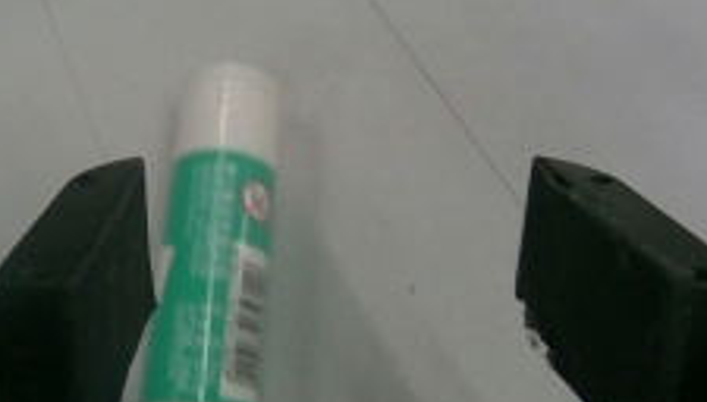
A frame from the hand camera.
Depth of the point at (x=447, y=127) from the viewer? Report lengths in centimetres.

About 19 cm

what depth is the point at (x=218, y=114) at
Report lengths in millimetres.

About 157 mm

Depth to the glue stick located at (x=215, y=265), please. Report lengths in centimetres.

About 14 cm

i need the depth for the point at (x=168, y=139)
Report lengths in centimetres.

About 18 cm

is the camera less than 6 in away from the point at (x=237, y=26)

Nope

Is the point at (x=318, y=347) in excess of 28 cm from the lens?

Nope

